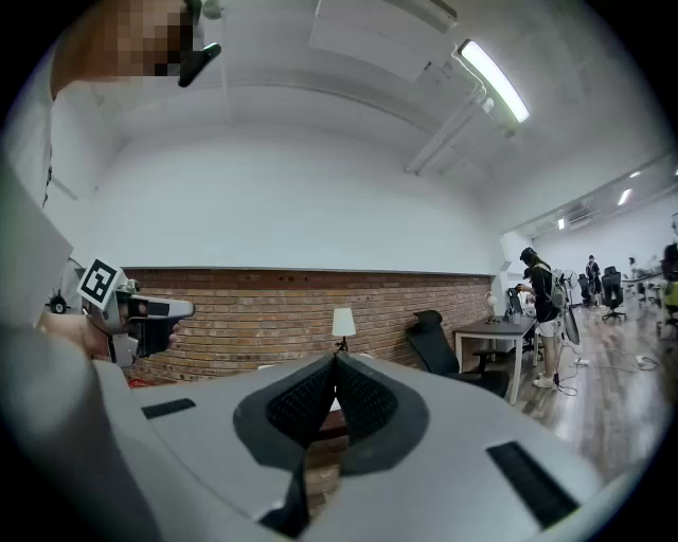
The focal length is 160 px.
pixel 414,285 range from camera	62.2 inches
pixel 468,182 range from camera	87.2 inches
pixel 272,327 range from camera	43.1 inches
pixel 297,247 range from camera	45.1 inches
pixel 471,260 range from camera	72.5 inches
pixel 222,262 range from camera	37.7 inches
